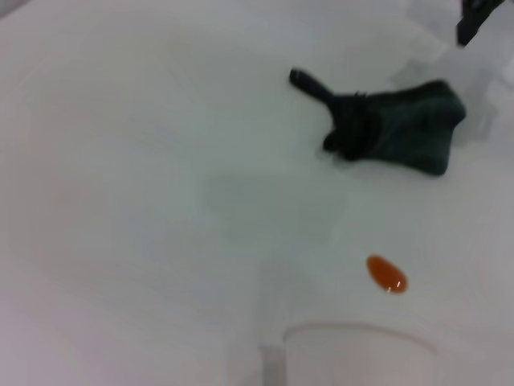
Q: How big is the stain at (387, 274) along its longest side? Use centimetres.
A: It's about 3.1 cm long.
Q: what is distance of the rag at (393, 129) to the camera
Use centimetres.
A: Roughly 37.1 cm.
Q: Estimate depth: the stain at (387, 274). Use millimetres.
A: That's 323 mm.
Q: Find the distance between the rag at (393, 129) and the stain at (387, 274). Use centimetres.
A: About 11.4 cm.
